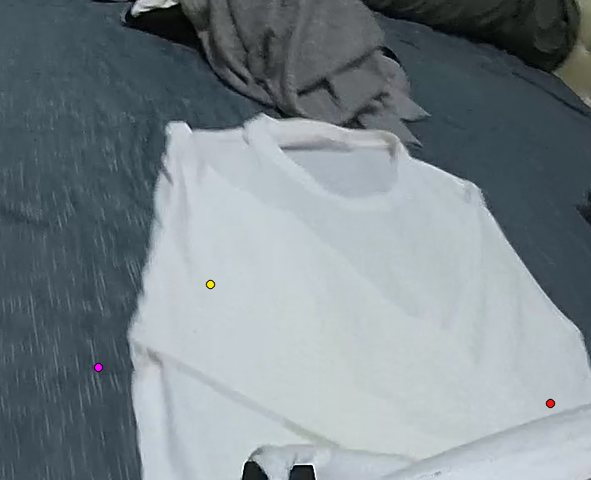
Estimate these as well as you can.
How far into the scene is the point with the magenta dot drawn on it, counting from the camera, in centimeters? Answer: 30.3 cm
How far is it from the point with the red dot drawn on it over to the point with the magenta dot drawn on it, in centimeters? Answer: 39.6 cm
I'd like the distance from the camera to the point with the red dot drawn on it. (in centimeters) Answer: 42.0 cm
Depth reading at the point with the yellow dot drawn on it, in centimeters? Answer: 37.4 cm
